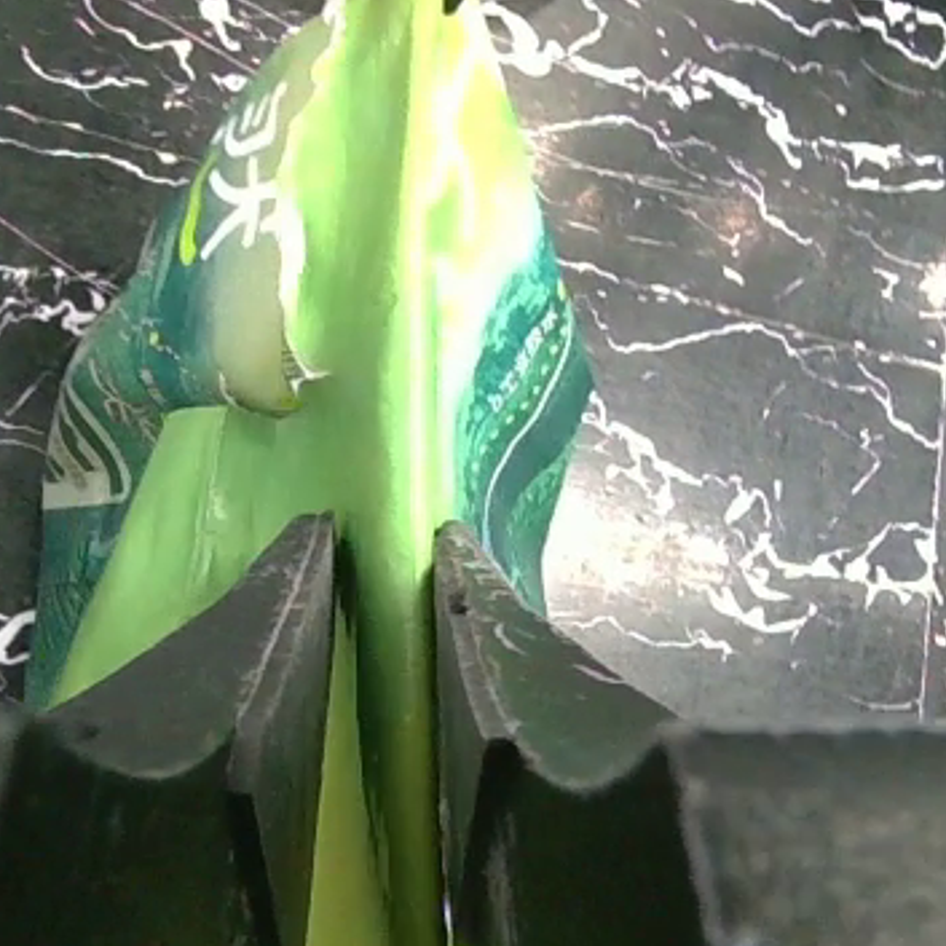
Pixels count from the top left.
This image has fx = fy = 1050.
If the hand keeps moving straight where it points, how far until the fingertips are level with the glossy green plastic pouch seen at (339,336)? roughly 1.9 centimetres
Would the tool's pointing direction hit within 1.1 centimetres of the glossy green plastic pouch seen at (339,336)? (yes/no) no
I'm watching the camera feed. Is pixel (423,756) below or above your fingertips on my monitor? below
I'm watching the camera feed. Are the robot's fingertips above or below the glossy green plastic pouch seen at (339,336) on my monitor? below
